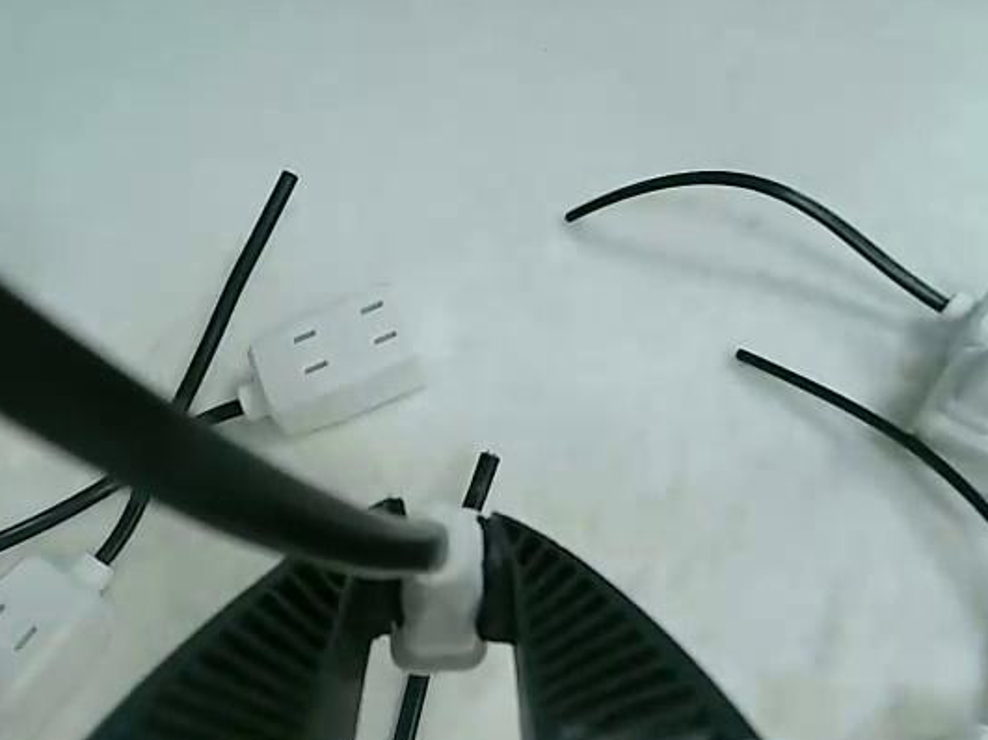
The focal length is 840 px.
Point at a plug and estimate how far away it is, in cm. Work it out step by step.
Position in the image: (343, 359)
Edge pixels: (240, 401), (403, 334)
Size in pixels = sqrt((403 - 240)^2 + (401 - 334)^2) = 176 px
Physical size ≈ 5.4 cm
Distance = focal length * physical size / size in pixels = 840 * 5.4 / 176 = 25.8 cm
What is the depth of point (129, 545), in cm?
23.6
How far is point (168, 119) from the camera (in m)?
0.322
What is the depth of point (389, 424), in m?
0.250
